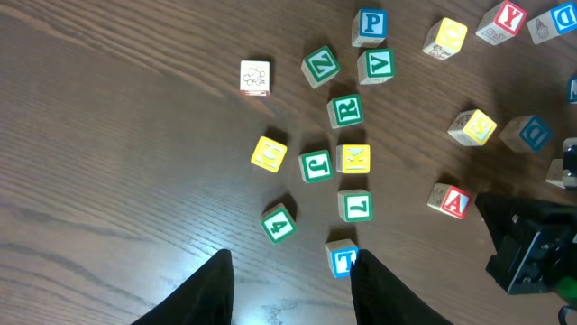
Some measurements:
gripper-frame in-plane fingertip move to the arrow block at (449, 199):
17.5 cm to the right, 10.5 cm down
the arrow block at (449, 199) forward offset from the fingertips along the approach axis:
20.1 cm
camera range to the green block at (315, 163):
31.0 cm
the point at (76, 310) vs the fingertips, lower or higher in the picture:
lower
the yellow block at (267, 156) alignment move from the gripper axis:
2.4 cm to the left, 5.7 cm down
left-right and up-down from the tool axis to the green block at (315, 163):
2.7 cm to the right, 6.5 cm down
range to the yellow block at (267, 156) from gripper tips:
21.6 cm
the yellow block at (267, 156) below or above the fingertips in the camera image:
above
